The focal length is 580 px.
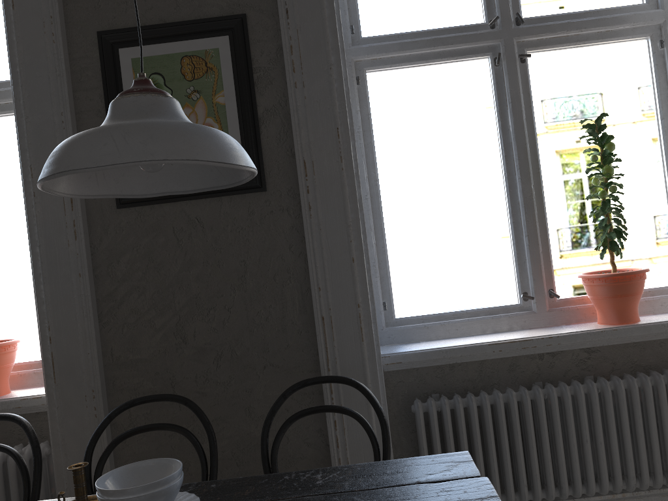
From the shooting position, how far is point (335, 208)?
197cm

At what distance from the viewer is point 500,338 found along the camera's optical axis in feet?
7.17

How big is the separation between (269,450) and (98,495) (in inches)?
31.8

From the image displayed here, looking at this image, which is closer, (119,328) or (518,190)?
(119,328)

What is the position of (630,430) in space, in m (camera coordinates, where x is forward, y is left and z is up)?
(2.16, -1.02, -0.67)

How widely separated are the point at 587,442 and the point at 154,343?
1579 mm

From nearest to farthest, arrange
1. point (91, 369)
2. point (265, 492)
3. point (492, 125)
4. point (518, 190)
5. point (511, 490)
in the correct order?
point (265, 492) < point (91, 369) < point (511, 490) < point (518, 190) < point (492, 125)

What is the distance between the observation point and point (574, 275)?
5.93 m

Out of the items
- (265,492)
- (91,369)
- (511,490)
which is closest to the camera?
(265,492)

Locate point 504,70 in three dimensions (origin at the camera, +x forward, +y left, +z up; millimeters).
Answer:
(2370, -597, 737)

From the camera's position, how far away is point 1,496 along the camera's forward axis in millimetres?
2101

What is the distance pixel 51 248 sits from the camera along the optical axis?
1.97 meters

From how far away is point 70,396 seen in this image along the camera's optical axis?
1965mm

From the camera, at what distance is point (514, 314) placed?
2.36 metres

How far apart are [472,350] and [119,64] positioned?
5.30 feet

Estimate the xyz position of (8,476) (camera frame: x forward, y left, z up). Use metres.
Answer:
(2.14, 1.30, -0.84)

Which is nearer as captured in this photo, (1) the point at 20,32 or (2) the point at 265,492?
(2) the point at 265,492

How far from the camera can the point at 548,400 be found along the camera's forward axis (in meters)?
2.13

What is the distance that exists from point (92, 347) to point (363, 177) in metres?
1.19

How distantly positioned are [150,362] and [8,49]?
1.18 metres

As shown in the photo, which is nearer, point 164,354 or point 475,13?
point 164,354

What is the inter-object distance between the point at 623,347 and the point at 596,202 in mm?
4100

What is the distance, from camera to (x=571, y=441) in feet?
6.86
